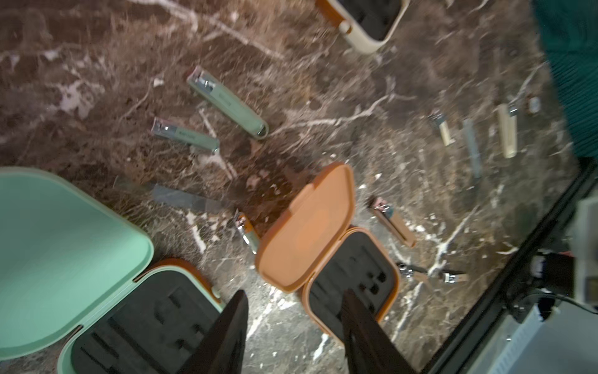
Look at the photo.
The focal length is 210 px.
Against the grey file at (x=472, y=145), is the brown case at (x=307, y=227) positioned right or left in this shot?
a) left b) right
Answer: a
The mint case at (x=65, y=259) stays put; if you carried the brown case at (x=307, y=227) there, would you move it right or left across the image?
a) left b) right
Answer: a
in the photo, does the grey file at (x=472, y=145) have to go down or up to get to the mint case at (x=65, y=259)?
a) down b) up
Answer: a
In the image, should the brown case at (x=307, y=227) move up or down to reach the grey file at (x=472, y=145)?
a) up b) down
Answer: a
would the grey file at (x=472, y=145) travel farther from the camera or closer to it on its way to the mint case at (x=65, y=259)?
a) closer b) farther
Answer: a
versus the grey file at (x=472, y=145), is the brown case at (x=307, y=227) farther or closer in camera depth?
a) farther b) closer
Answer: b
